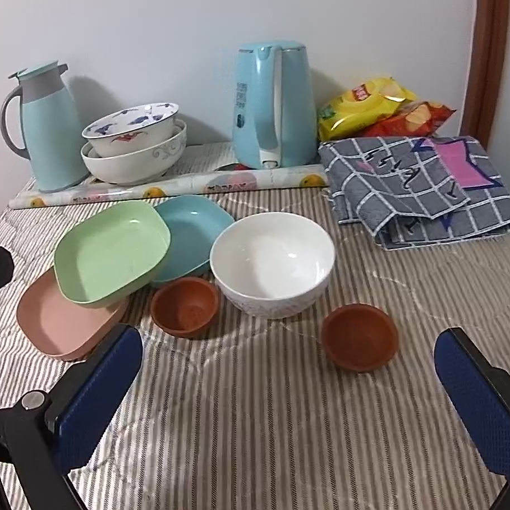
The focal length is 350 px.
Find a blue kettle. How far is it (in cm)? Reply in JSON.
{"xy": [274, 131], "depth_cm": 46.5}
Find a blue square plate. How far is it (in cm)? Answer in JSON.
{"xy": [196, 220], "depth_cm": 45.8}
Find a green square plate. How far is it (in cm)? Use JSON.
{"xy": [111, 253], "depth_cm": 37.7}
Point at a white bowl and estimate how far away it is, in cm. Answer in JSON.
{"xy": [274, 261], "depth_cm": 38.2}
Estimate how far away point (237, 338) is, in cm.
32.7
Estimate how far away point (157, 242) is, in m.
0.37
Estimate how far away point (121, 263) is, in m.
0.36
